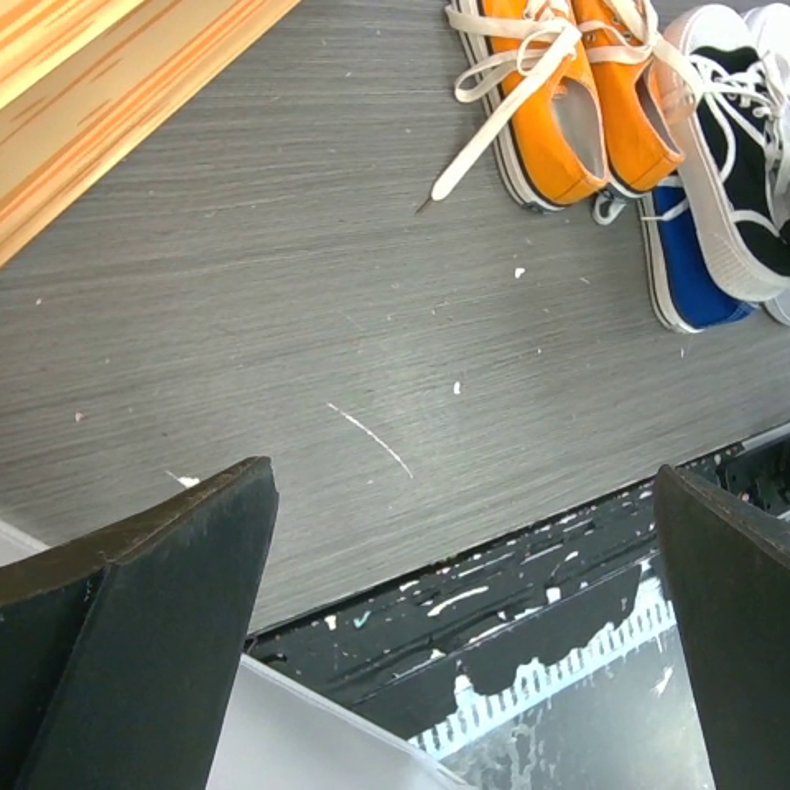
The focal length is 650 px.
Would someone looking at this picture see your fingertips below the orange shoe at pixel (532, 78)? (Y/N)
Y.
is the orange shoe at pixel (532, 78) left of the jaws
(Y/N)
N.
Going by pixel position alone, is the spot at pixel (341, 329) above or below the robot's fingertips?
Above.
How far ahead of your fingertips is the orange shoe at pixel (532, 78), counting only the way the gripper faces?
38.2 cm.
